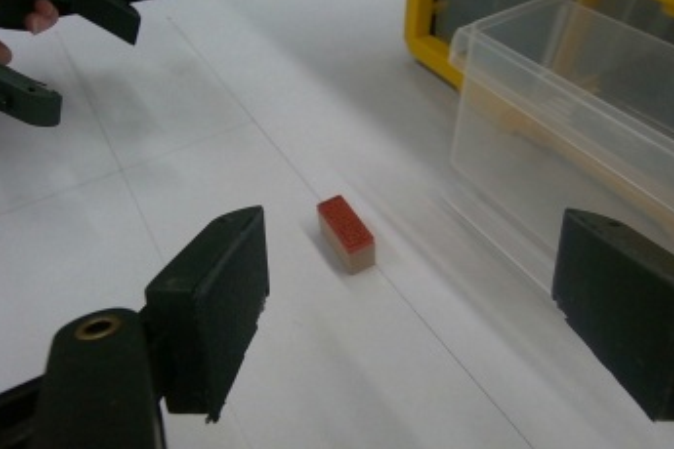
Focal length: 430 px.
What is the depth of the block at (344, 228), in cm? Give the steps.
Real span ~ 4.2 cm
Edge pixels: (324, 199), (369, 266)
Span in pixels = sqrt((369 - 324)**2 + (266 - 199)**2) = 81 px
Distance = focal length * real span / span in pixels = 430 * 4.2 / 81 = 22.3 cm
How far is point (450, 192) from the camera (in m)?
0.262
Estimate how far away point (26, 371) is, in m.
0.187
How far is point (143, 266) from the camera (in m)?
0.224
